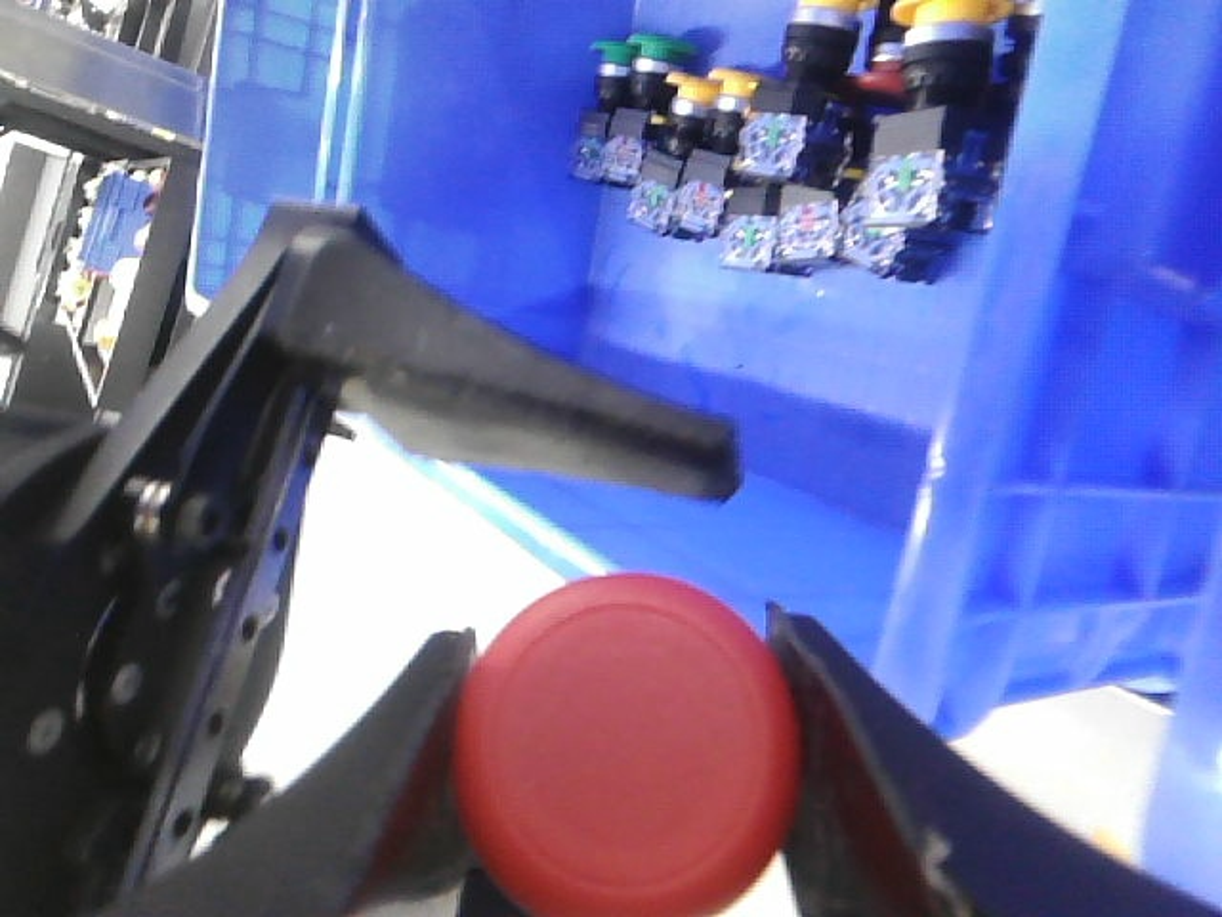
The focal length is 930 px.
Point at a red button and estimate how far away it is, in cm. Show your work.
Location: (625, 746)
Edge pixels: (457, 746), (799, 746)
Span in the image = 799 - 457 = 342 px
Real span ≈ 3.5 cm
Depth = focal length · real span / span in the image = 930 · 3.5 / 342 = 9.5 cm
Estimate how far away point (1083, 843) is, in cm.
6.9
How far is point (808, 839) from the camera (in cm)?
9.7
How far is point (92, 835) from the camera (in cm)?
14.7
